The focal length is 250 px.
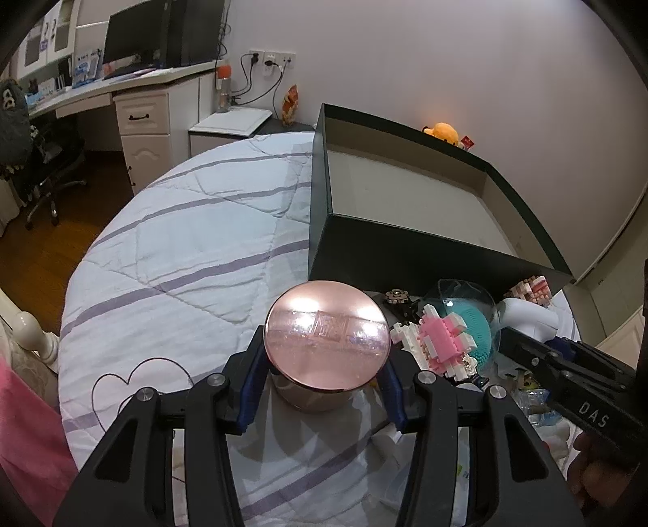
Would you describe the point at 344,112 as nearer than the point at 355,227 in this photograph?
No

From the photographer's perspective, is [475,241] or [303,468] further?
[475,241]

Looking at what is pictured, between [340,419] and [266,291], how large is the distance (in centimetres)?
8.2

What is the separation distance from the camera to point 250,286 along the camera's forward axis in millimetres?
144

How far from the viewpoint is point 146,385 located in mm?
90

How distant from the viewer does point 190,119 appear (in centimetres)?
85.1

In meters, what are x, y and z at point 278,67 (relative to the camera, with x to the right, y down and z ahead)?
(-0.196, -0.993, 0.939)

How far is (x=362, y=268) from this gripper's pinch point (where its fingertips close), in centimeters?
4.4

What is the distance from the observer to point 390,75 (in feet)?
3.059

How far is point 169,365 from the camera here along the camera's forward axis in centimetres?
10.1

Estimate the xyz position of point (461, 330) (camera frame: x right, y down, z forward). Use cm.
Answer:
(6.9, 3.1, 10.3)

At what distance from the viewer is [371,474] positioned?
0.287 feet

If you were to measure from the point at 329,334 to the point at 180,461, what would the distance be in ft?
0.299

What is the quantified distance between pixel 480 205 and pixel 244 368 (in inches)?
14.45

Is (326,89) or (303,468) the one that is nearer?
(303,468)

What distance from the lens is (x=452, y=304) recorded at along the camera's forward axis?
138 millimetres

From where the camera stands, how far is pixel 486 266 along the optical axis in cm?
14.1

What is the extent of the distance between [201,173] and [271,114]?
1149 millimetres

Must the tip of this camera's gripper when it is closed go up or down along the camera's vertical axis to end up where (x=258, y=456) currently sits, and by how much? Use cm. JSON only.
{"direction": "down", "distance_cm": 5.0}

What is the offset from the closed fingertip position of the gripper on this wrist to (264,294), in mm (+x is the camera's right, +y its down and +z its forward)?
(-31, -18, 12)

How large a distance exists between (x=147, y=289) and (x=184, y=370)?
0.056m

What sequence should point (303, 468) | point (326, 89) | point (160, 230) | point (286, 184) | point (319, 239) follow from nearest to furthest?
1. point (303, 468)
2. point (319, 239)
3. point (160, 230)
4. point (286, 184)
5. point (326, 89)

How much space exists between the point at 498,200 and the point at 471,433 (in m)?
0.345

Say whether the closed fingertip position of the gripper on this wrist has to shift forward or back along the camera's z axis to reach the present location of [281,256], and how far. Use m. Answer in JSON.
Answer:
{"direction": "forward", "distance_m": 0.034}

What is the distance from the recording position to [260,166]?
9.10 inches

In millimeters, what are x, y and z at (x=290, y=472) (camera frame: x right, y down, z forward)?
(-12, 92, 83)

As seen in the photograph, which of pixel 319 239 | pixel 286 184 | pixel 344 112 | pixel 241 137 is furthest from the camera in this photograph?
pixel 241 137
